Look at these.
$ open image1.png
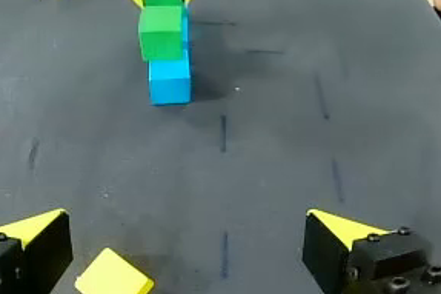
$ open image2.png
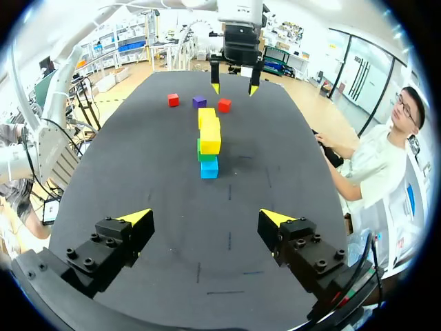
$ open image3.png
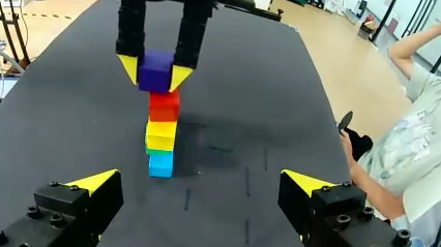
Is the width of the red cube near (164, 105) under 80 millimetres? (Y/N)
Y
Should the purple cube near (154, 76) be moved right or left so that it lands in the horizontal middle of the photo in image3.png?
right
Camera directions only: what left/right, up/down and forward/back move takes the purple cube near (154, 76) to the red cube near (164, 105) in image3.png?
right 6 millimetres, down 28 millimetres, forward 14 millimetres
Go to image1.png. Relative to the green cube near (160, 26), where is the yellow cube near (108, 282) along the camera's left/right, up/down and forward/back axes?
left 21 millimetres, down 146 millimetres, back 73 millimetres
